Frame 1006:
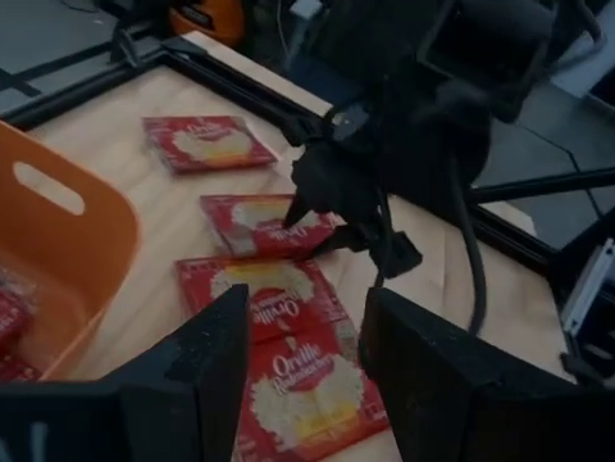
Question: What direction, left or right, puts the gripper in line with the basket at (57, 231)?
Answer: left

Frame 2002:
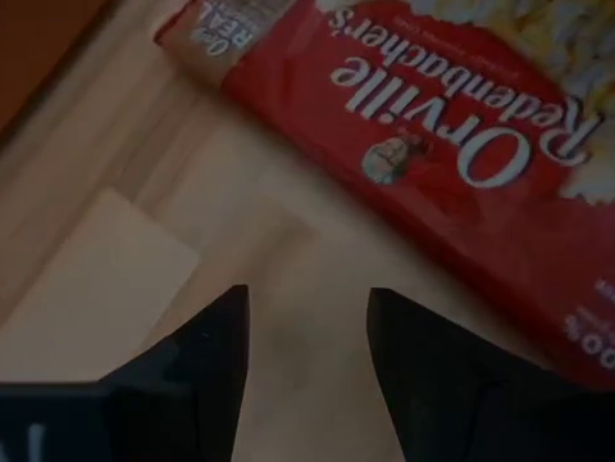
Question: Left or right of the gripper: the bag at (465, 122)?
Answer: right

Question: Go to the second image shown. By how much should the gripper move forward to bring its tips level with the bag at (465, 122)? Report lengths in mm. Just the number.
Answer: 15

